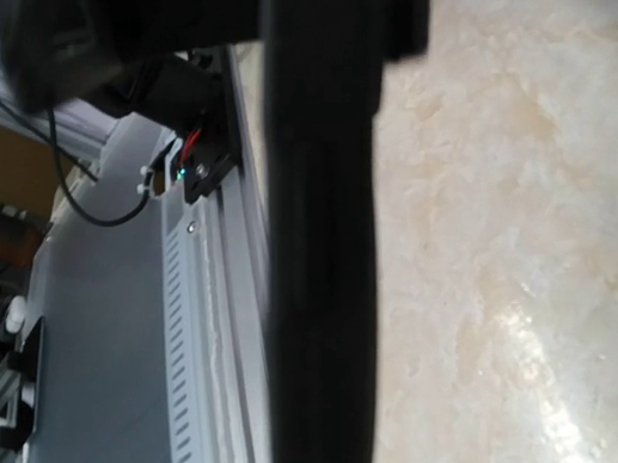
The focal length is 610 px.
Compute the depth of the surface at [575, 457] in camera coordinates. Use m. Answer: 0.196 meters
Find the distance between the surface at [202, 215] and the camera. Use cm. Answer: 48.4 centimeters
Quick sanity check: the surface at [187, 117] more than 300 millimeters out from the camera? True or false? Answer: true
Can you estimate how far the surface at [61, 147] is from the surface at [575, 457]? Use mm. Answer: 760 millimeters
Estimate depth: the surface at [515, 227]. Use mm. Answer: 250 millimeters
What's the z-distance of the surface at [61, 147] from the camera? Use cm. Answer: 79.3 centimeters
